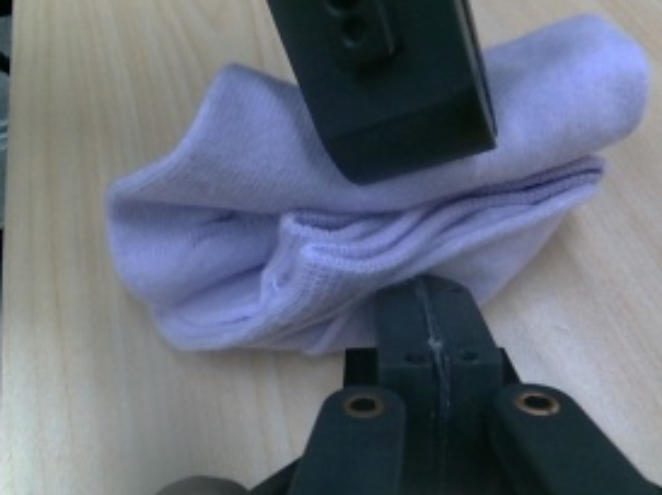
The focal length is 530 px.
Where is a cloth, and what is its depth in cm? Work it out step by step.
Location: (259, 247)
Endpoints: (108, 233), (599, 163)
Size in pixels = sqrt((599 - 108)^2 + (233 - 163)^2) = 496 px
True size: about 10.2 cm
Distance = focal length * true size / size in pixels = 530 * 10.2 / 496 = 10.9 cm
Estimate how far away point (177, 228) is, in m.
0.103
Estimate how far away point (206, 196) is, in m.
0.091
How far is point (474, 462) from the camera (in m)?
0.071
